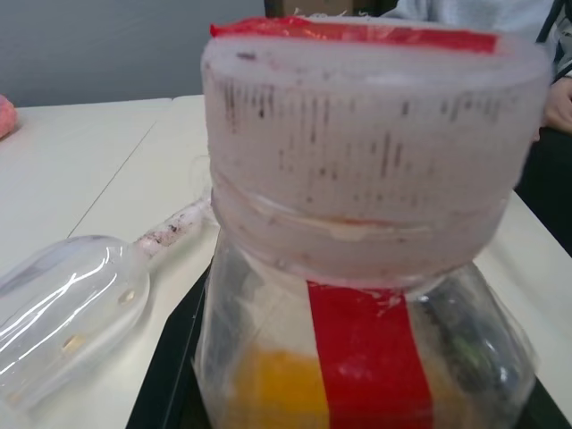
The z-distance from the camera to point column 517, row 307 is 0.211 meters.
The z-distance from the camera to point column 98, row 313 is 0.191 meters.
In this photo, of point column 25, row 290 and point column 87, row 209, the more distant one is point column 87, row 209.
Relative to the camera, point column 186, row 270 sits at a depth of 0.254 meters.
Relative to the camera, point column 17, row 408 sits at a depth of 0.187 meters.
